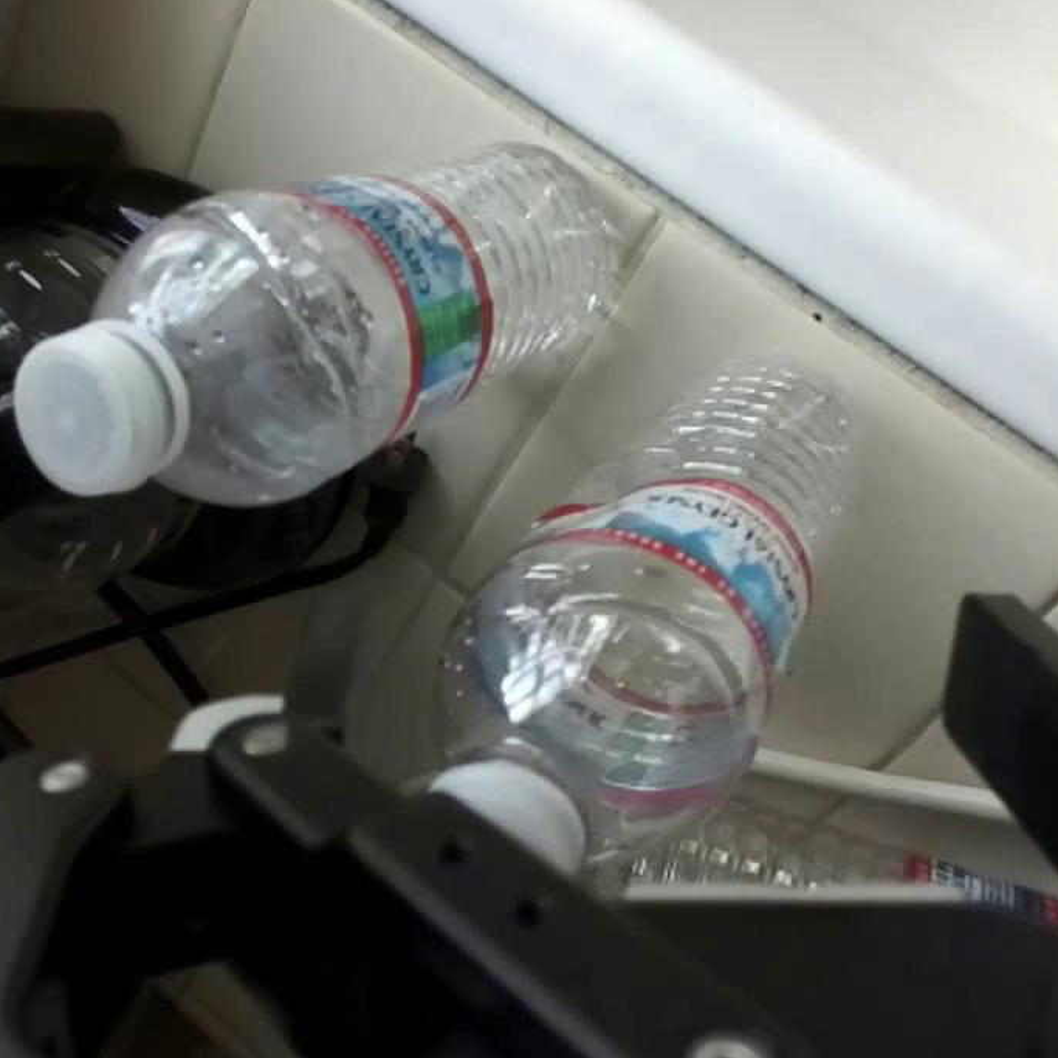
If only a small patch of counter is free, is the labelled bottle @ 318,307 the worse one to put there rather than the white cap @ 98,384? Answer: yes
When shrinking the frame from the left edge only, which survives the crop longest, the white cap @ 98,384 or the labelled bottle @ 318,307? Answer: the labelled bottle
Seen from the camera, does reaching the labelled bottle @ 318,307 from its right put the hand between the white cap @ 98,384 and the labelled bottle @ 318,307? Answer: no
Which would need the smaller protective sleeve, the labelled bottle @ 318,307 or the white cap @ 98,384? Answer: the white cap
